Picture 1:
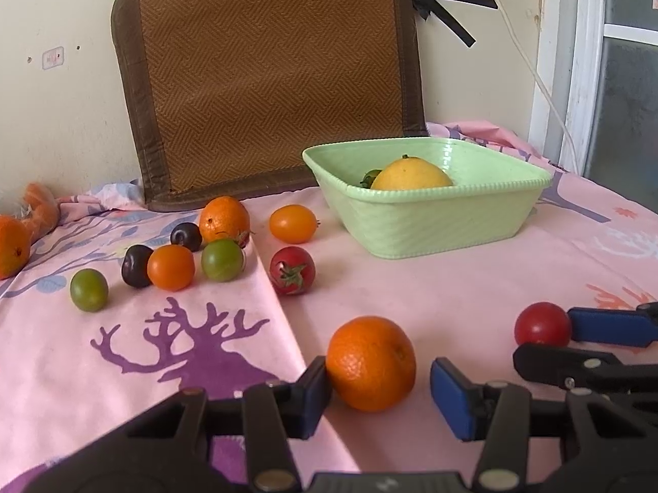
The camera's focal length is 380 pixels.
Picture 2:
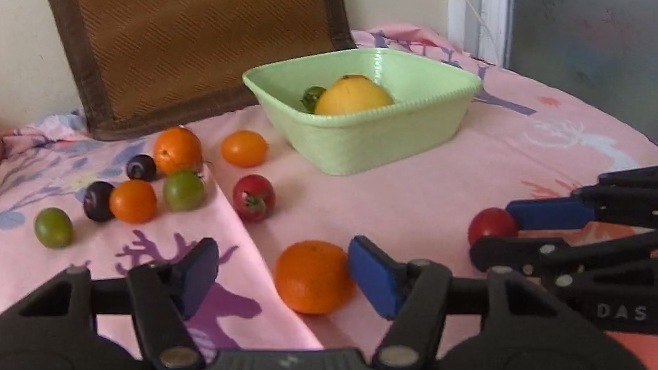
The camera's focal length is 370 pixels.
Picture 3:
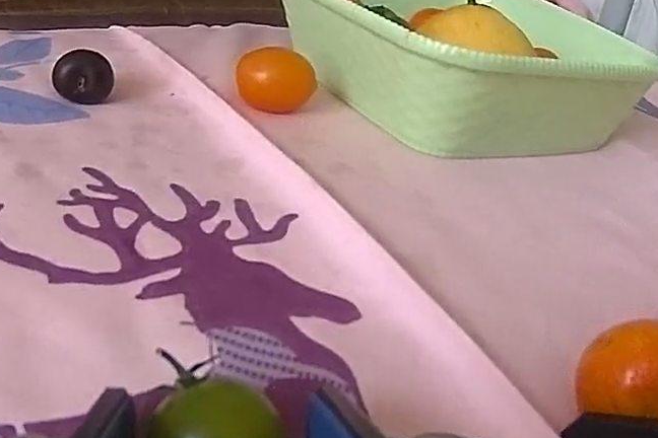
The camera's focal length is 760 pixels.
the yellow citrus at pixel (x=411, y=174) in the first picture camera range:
0.24 meters.
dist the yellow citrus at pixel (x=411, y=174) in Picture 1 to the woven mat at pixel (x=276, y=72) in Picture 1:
0.29 meters.
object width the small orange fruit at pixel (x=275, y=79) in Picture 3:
0.04 meters.
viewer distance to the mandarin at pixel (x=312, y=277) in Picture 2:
0.15 meters.
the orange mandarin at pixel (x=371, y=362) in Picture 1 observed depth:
0.13 meters.
